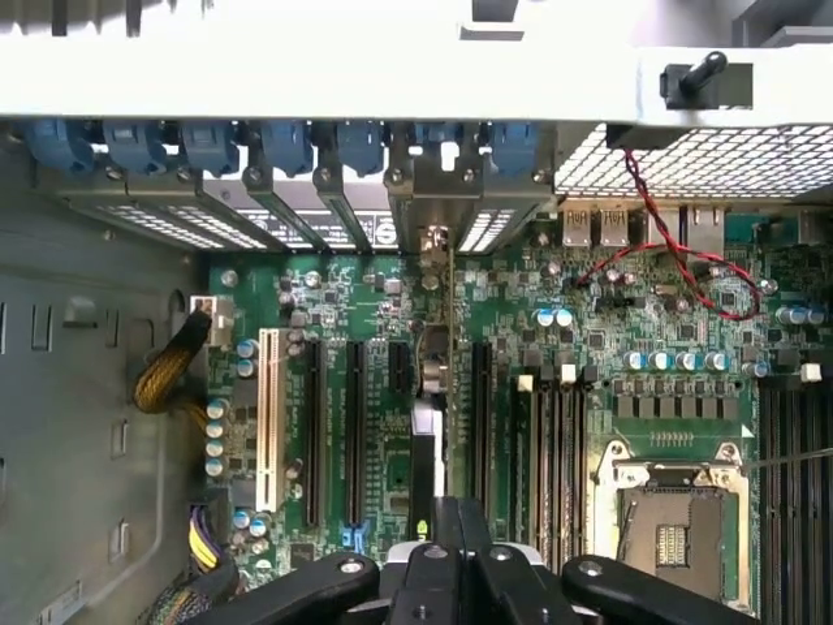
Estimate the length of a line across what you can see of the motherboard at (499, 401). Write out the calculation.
Physical span ≈ 27.8 cm
Opposite edges: (207, 388), (760, 414)
Span in pixels = sqrt((760 - 207)^2 + (414 - 388)^2) = 554 px
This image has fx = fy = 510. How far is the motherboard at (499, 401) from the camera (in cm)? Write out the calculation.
Distance from the camera = focal length * physical span / span in pixels = 510 * 27.8 / 554 = 25.6 cm
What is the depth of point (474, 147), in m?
0.147
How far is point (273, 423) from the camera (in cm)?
24.3
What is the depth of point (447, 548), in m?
0.105
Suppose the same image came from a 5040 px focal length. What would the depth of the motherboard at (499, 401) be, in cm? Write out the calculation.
Distance from the camera = focal length * physical span / span in pixels = 5040 * 27.8 / 554 = 252.9 cm
